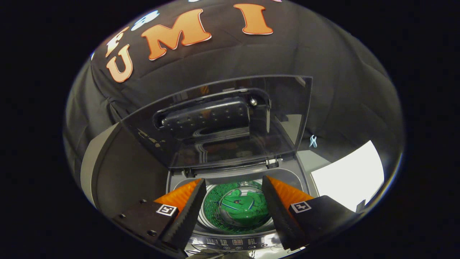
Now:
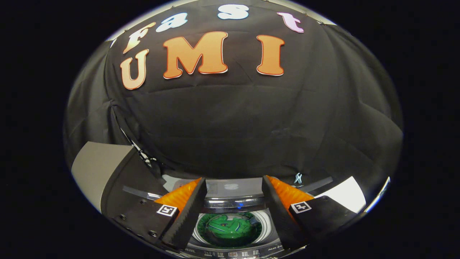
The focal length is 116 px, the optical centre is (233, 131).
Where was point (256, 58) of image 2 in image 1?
[239, 22]
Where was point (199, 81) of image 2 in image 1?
[185, 53]
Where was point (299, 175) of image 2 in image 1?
[313, 137]
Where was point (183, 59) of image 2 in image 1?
[164, 40]
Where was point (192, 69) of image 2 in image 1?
[175, 45]
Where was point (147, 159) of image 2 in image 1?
[157, 143]
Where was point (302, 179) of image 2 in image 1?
[317, 142]
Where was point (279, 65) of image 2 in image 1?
[266, 25]
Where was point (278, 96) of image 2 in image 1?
[273, 52]
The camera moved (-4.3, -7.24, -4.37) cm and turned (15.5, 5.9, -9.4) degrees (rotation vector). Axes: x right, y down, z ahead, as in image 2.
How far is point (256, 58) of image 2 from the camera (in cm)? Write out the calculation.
Same point in image 1: (239, 22)
Lens distortion: too large to triangulate
Depth by eye ≈ 53.3 cm
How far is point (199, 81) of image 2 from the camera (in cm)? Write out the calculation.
Same point in image 1: (185, 53)
Lens distortion: too large to triangulate
Depth by eye ≈ 58.2 cm
